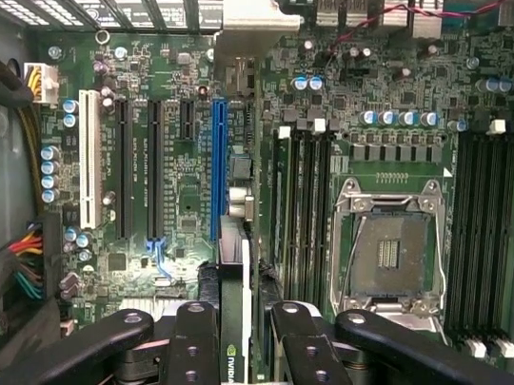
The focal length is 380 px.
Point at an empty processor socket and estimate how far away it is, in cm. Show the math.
Pixel: (387, 247)
Endpoints: (386, 300), (388, 192)
Size in pixels = √((388 − 386)² + (300 − 192)²) = 108 px
Real size ≈ 7.4 cm
Distance = focal length × real size / size in pixels = 380 × 7.4 / 108 = 26.0 cm
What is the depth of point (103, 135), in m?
0.240
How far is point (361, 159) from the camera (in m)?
0.241
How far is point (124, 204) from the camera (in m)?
0.243
